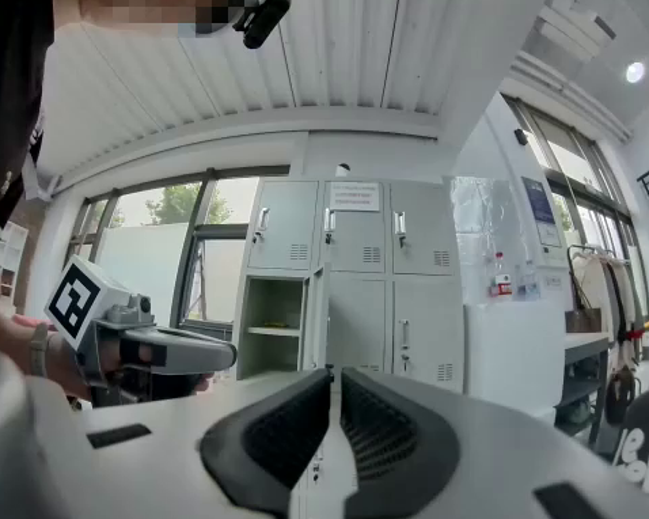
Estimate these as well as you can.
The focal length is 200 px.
[INFO] distance from camera to the surface at column 183, row 227: 1.81 m
[INFO] the surface at column 285, row 338 distance to camera: 1.10 m
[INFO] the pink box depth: Not visible
